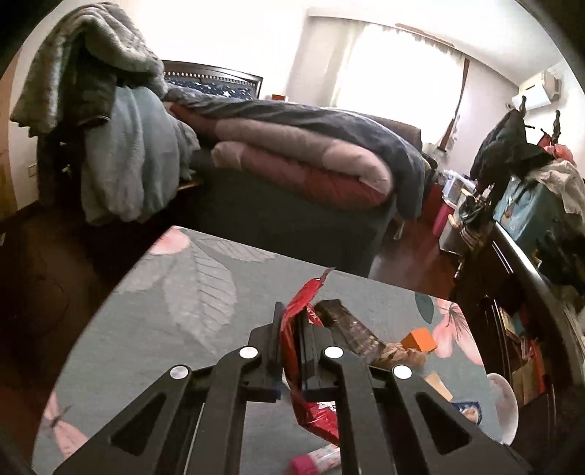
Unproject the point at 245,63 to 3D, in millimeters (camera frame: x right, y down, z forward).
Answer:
(-524, -2275, 1966)

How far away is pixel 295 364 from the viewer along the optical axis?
0.270ft

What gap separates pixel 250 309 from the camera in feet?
0.839

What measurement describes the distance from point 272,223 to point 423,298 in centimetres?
44.5

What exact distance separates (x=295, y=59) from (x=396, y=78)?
1553mm

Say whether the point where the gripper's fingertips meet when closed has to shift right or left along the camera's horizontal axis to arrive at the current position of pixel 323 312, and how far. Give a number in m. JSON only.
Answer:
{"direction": "right", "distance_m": 0.035}

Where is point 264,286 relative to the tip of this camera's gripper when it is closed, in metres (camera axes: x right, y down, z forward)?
(-0.032, 0.013, 0.161)

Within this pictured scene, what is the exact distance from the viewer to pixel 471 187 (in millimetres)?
1517

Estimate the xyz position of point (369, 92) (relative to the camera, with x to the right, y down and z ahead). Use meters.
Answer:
(1.081, -2.116, 2.308)

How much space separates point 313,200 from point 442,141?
2774 millimetres

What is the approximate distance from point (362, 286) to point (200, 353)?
10.05 inches

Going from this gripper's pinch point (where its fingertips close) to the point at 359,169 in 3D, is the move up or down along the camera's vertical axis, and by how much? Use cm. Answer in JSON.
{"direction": "up", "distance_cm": 22.0}

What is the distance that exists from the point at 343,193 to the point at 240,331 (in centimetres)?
40.1

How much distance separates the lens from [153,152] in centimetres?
44.6

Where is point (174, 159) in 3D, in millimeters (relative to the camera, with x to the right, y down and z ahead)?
(-314, -252, 521)

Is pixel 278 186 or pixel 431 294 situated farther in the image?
pixel 431 294

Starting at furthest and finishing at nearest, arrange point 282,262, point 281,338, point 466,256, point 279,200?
1. point 466,256
2. point 279,200
3. point 282,262
4. point 281,338

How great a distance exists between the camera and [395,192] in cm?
51.4

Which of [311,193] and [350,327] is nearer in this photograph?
[350,327]

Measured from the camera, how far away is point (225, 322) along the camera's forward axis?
23.3 centimetres

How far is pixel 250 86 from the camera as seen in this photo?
219.3cm

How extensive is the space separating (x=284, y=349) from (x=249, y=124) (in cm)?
66.7

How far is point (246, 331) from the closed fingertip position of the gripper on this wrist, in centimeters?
12.2

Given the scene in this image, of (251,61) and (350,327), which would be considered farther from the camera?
(251,61)

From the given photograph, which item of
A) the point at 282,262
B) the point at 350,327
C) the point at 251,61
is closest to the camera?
the point at 350,327

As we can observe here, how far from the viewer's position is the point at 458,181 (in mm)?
1726

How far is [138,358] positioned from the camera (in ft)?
0.537
